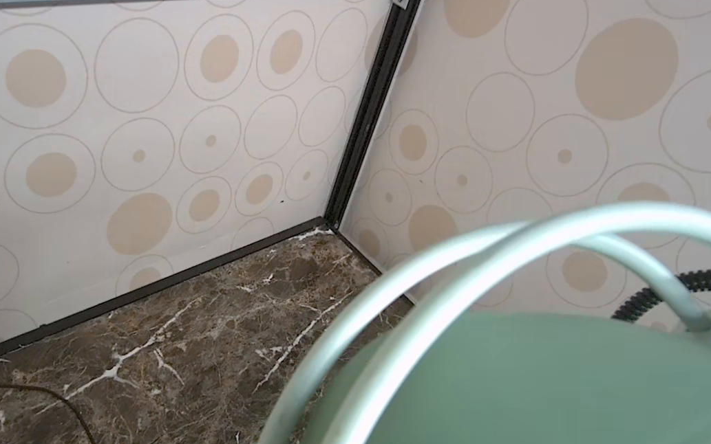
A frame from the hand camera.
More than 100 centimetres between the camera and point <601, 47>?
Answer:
No
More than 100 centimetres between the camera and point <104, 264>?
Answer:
No
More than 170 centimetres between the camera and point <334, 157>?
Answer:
No
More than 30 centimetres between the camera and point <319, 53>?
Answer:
Yes
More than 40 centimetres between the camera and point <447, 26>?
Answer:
Yes
